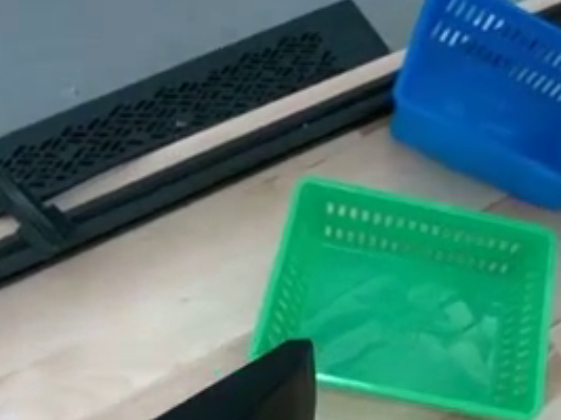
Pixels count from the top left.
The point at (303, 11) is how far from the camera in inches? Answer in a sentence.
The point at (303, 11) is at a depth of 65.5 inches.
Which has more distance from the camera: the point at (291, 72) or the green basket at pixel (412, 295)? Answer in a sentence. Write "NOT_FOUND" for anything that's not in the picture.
Seen from the camera, of the green basket at pixel (412, 295) and the point at (291, 72) the further one is the point at (291, 72).
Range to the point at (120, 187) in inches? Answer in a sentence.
The point at (120, 187) appears at a camera distance of 17.9 inches.
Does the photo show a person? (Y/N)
N
